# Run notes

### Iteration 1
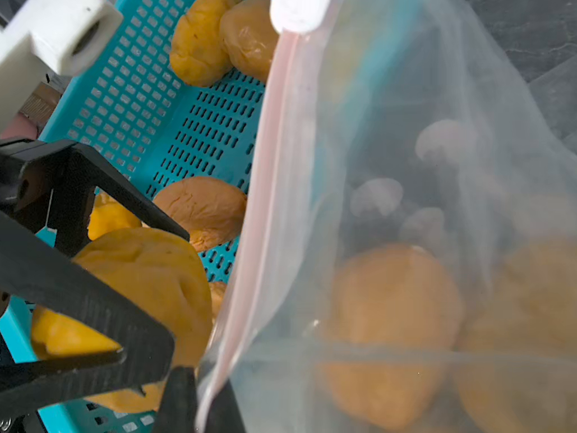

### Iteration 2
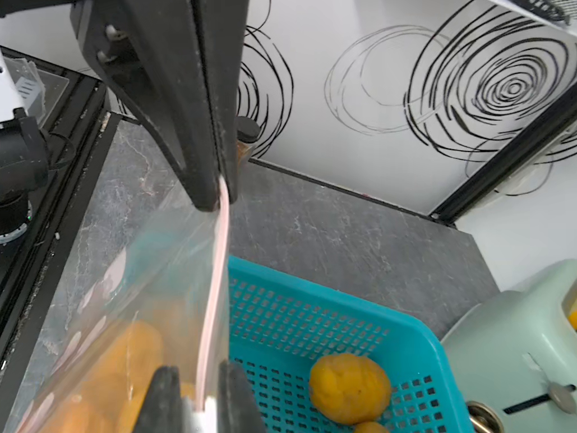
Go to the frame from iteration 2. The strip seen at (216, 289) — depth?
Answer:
10.2 centimeters
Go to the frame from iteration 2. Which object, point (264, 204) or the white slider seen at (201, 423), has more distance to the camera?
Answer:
Point (264, 204)

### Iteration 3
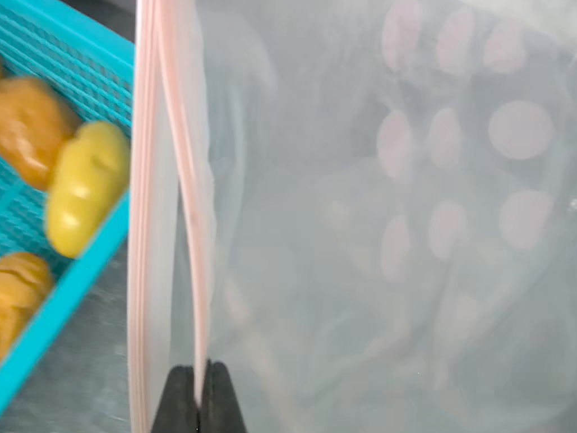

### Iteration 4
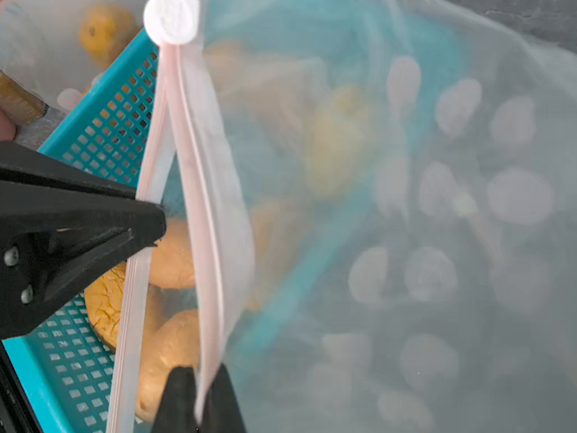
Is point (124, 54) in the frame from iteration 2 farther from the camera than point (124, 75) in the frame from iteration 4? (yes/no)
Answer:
No
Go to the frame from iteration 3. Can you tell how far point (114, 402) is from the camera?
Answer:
24.9 centimeters
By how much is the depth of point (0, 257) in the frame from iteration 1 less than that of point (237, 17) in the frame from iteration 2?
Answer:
2.3 centimeters
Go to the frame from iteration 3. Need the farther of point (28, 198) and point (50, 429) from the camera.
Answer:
Point (28, 198)
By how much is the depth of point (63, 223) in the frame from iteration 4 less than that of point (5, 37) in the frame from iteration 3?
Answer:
11.8 centimeters
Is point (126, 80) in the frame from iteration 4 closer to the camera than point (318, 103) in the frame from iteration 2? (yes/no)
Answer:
Yes
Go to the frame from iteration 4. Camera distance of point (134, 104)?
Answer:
35.1 centimeters
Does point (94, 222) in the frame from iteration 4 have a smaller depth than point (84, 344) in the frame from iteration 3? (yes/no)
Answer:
Yes
